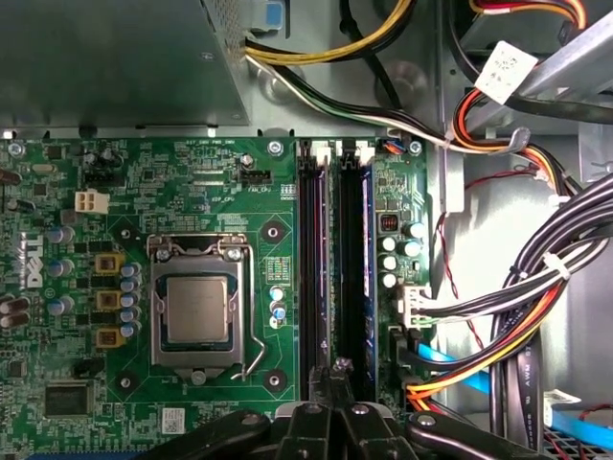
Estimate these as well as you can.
quick one: in the image, would the processor socket at 196,310 go down or up to get to the green motherboard at 145,182?
Answer:
Up.
In which direction, left or right, would the processor socket at 196,310 need to slide to be horizontally centred in this wrist-camera image?
Answer:
Right.
Is the processor socket at 196,310 narrow enough for gripper fingers that max out at 0.05m? Answer yes or no.
Answer:
Yes.
